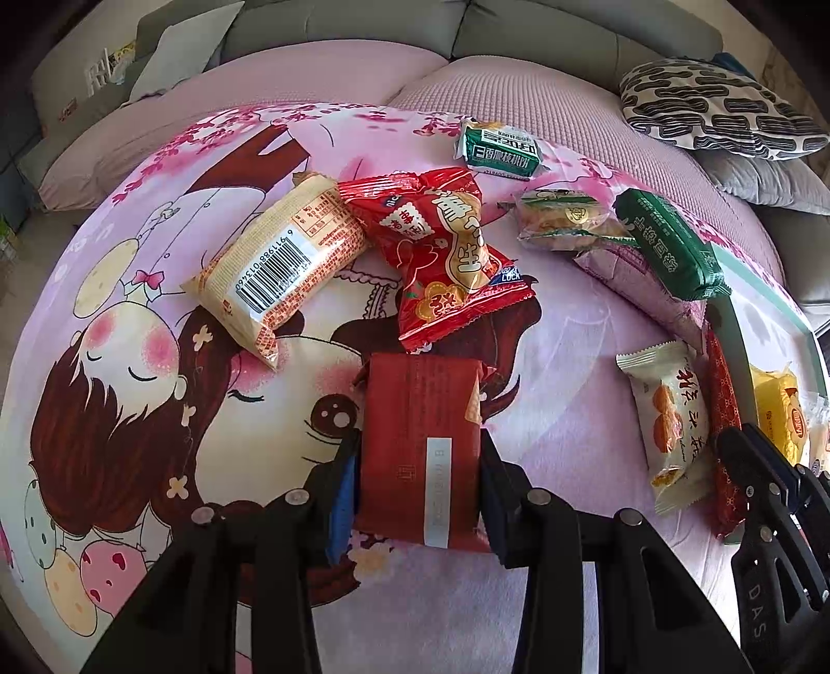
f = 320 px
Judging by the image, how wide do you think the long red packet at [422, 417] is, in m? Reply in plain English.
Probably around 0.039 metres.

Calculate the distance from the small green pouch at [673, 258] to the long red packet at [422, 417]. I need it in m. Reply in plain English.
Straight line: 0.152 metres.

camera to the long red packet at [422, 417] distance pls
I need it in m. Reply in plain English.
The long red packet at [422, 417] sits about 0.105 metres away.

